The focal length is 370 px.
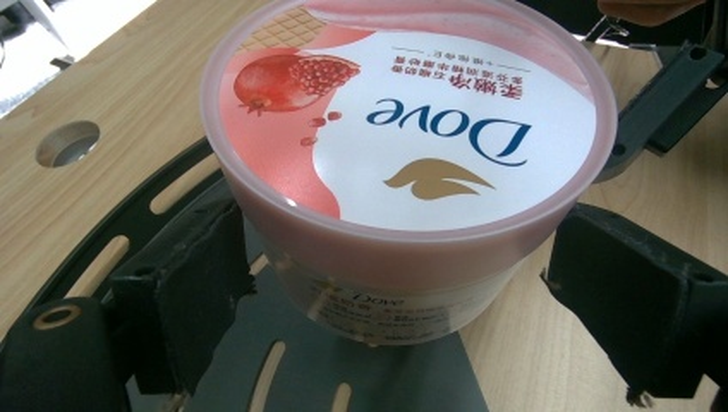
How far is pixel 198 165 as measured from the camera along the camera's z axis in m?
0.25

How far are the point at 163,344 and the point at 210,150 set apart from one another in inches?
7.46

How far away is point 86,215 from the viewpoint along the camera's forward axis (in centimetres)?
25.4

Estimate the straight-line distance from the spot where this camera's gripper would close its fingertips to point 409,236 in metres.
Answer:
0.06

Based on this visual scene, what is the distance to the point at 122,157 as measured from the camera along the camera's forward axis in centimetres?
28.1

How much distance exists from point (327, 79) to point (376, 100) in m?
0.01

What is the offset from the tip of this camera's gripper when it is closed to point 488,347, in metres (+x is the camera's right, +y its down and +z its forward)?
(0.053, 0.063, 0.073)

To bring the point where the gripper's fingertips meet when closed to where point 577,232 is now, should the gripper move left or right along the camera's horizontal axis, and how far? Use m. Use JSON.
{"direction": "right", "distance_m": 0.036}

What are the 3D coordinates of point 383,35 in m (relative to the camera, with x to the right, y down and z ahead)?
(0.005, -0.040, 0.087)

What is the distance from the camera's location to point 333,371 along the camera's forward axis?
0.18 metres

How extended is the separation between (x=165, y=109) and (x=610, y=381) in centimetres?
35.0

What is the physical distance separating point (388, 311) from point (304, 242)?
0.090 feet

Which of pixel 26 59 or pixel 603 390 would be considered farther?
pixel 26 59

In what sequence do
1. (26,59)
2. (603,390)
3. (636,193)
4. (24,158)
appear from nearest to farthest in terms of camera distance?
(603,390) < (636,193) < (24,158) < (26,59)

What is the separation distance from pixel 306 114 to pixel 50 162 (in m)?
0.33

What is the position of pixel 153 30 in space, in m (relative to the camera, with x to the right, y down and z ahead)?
(-0.213, -0.179, 0.375)

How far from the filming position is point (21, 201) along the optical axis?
10.47 inches

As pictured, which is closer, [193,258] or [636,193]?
[193,258]

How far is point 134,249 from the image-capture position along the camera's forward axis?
224 millimetres

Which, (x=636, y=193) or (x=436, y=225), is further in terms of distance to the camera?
(x=636, y=193)

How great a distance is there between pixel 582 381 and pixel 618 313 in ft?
0.44

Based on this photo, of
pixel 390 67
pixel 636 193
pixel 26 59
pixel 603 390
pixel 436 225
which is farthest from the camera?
pixel 26 59

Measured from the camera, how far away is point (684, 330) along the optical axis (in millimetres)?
61

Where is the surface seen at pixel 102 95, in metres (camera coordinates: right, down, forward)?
(-0.231, -0.098, 0.325)

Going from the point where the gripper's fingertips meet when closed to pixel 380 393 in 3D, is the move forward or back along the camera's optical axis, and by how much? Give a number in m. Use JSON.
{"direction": "forward", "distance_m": 0.064}

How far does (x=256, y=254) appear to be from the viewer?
0.22 metres

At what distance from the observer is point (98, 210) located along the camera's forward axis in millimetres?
256
